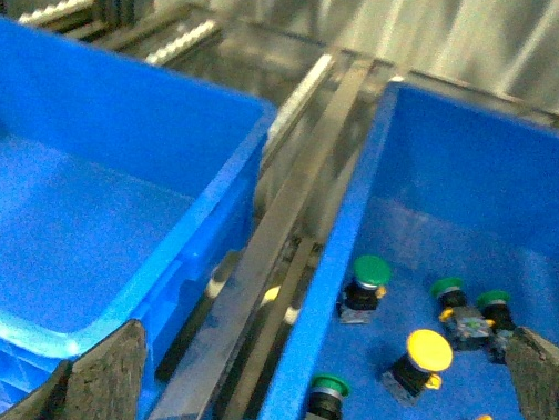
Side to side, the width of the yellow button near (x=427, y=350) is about 42mm.
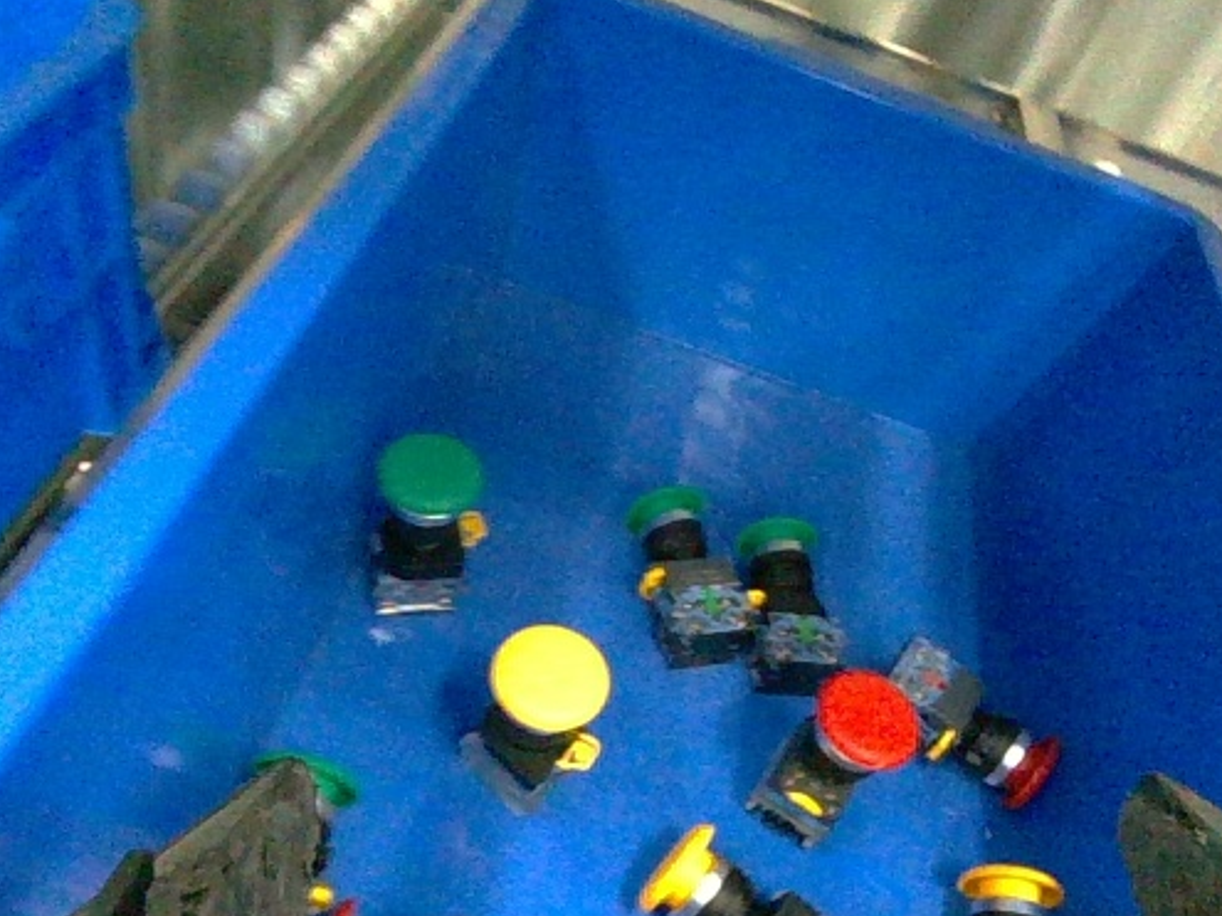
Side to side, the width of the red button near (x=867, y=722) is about 40mm.
